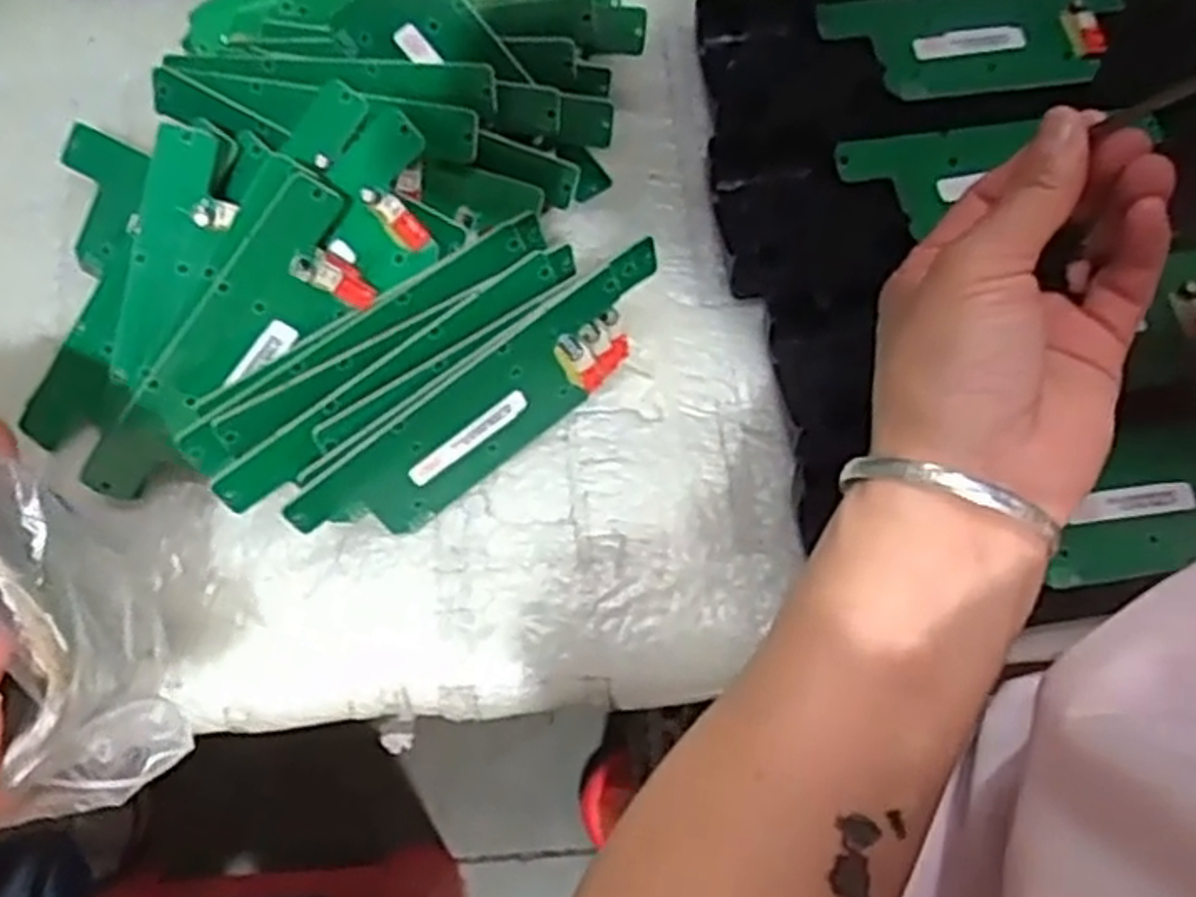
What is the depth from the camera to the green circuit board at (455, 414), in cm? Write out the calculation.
Opposite edges: (300, 529), (657, 260)
Physical size across the line of sight ≈ 16.2 cm
Apparent size = √((657 - 300)² + (529 - 260)²) = 447 px
Focal length ≈ 970 px
Distance = focal length · physical size / apparent size = 970 · 16.2 / 447 = 35.2 cm
